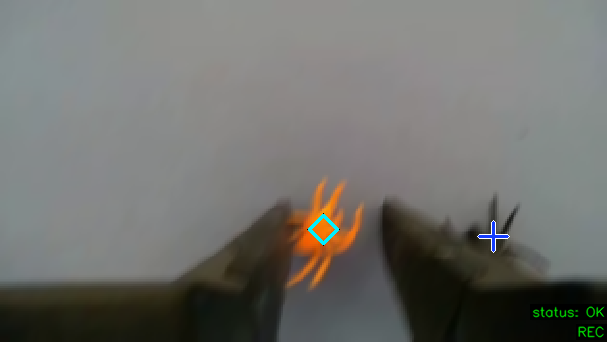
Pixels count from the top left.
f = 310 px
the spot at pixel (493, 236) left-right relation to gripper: Right.
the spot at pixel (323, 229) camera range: 10 centimeters.
